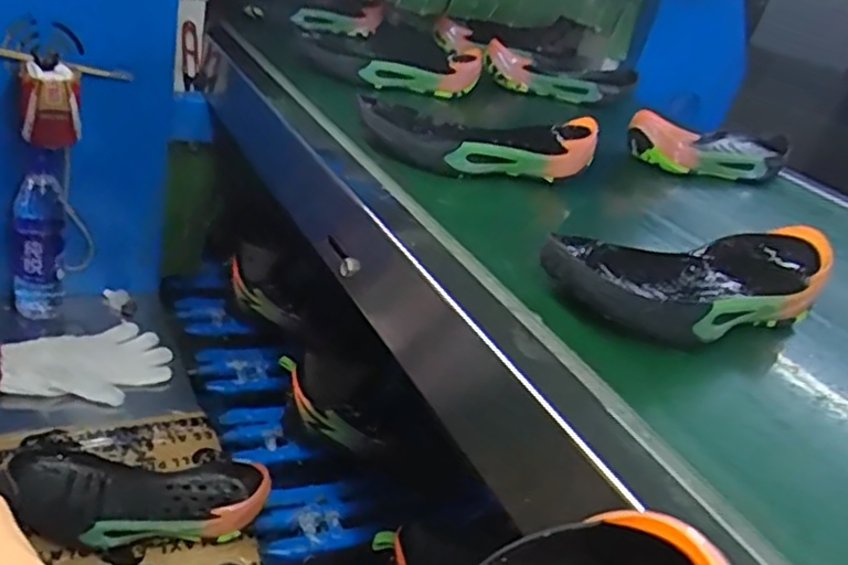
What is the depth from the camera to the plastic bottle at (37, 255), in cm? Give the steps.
Opposite edges: (37, 173), (37, 320)
Physical size across the line of sight: about 19.5 cm
Size in the image = 320 - 173 = 147 px
Focal length: about 710 px
Distance = focal length * physical size / size in the image = 710 * 19.5 / 147 = 94.2 cm
